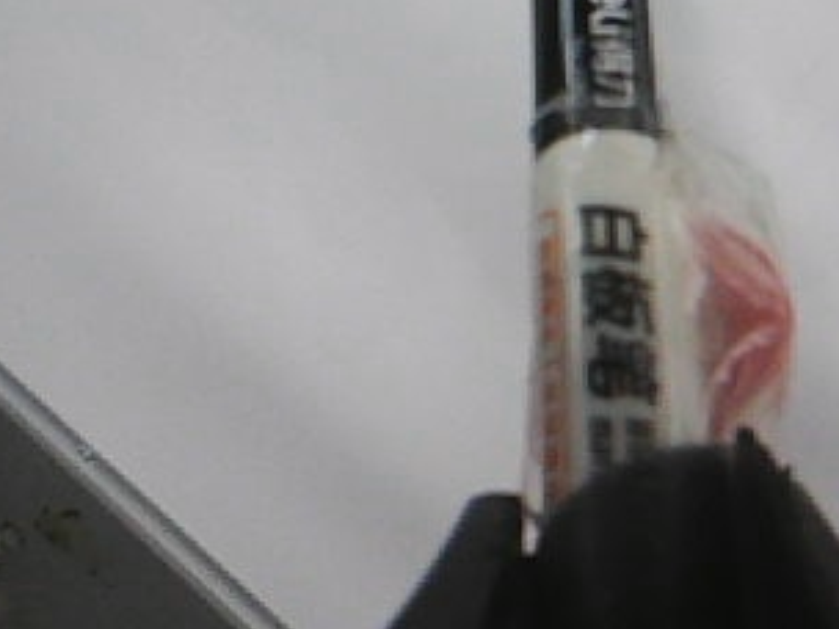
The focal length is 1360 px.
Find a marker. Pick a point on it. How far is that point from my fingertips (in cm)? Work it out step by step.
Where the fingertips would meet: pixel (653, 595), depth ~ 11.7 cm
Marker: pixel (605, 324), depth ~ 13.2 cm
Ahead = object depth - fingertip depth = 13.2 - 11.7 = 1.5 cm
Right of the fingertips ~ -0.4 cm
Down from the fingertips ~ -2.2 cm
Straight-line distance = sqrt(ahead**2 + right**2 + down**2) = sqrt(1.5**2 + (-0.4)**2 + (-2.2)**2) = 2.7 cm
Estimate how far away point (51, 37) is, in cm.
33.2
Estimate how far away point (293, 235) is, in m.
0.314
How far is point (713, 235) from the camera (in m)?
0.206
